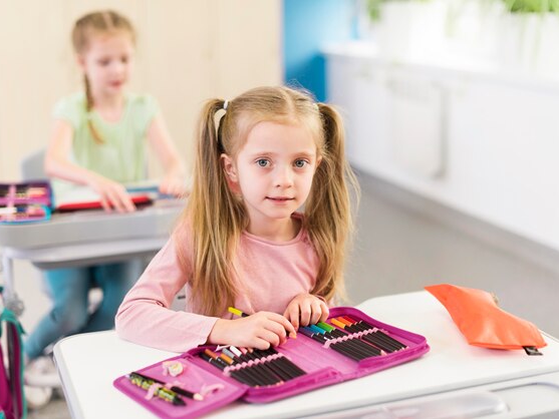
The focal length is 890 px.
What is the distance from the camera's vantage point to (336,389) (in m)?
1.19

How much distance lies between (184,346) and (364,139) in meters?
4.23

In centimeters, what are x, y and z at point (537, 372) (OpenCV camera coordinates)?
(37, 23, 126)

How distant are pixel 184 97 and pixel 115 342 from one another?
3787 millimetres

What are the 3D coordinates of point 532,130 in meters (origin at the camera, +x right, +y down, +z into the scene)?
(1.09, -0.34, 3.82)

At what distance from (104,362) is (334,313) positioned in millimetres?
381

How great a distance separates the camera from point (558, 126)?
3646 mm

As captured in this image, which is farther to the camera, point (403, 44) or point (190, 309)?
point (403, 44)

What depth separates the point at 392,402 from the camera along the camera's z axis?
1.18 m

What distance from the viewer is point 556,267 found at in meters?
3.61

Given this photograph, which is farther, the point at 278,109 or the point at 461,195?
the point at 461,195

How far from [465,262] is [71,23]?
2.46m

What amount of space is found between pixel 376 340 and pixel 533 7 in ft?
9.57

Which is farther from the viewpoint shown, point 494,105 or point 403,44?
point 403,44

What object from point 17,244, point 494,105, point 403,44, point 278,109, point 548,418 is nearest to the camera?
point 548,418

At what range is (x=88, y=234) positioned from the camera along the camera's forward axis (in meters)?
2.06

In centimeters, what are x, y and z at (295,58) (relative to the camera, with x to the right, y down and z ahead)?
(10, -97, 571)

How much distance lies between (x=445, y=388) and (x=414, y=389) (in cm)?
5

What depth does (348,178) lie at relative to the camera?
1621mm

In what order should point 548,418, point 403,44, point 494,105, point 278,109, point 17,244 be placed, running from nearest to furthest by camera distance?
1. point 548,418
2. point 278,109
3. point 17,244
4. point 494,105
5. point 403,44

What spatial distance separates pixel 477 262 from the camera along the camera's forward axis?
370cm

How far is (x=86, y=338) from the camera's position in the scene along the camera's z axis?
4.57ft

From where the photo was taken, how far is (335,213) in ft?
5.18
